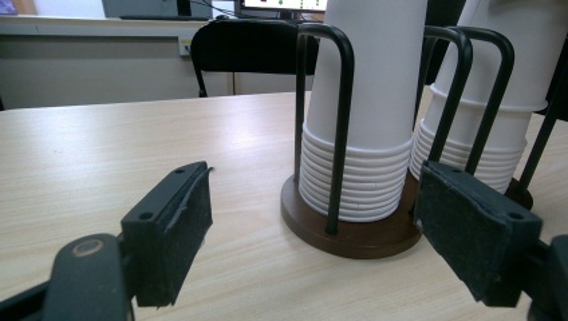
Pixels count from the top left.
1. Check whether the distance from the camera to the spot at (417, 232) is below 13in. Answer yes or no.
yes
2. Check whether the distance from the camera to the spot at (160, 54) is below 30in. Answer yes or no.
no
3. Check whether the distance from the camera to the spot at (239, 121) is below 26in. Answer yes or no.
yes
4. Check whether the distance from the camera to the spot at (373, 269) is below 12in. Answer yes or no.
yes
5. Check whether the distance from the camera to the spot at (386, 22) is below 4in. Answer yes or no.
no
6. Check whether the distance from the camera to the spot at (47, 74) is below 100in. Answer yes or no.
yes
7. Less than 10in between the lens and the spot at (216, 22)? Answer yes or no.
no
